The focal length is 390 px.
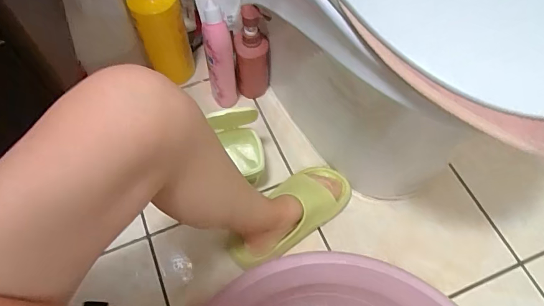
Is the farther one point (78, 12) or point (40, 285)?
point (78, 12)

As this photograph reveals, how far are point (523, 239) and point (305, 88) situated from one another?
506mm

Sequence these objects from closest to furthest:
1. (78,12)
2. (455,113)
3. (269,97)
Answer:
(455,113) < (78,12) < (269,97)

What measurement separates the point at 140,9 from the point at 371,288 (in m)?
0.604

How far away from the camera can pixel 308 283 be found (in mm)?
567

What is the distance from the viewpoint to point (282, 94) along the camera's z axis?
90.3 cm

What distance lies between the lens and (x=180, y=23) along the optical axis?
767 millimetres

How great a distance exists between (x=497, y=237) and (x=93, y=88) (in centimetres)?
70.3

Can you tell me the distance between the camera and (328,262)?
0.549 metres

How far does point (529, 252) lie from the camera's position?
75.7 cm

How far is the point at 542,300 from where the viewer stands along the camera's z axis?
0.710 meters

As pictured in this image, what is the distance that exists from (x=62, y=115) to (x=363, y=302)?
0.488m

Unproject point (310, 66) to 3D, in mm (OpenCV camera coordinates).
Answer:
(76, -174, 792)

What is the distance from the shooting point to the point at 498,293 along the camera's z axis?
0.722 meters

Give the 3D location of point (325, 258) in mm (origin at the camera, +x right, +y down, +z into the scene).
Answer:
(74, 146, 552)

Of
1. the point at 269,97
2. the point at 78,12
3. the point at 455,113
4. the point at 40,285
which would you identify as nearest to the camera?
the point at 40,285

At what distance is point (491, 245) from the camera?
0.711 meters

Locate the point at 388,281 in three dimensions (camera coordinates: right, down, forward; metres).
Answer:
(0.159, 0.177, 0.552)

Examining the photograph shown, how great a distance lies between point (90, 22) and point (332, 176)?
55.2cm

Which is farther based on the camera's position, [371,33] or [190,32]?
[190,32]

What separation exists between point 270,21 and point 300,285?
458mm

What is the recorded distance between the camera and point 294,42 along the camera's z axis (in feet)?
2.464

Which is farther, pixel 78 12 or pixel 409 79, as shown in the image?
pixel 78 12
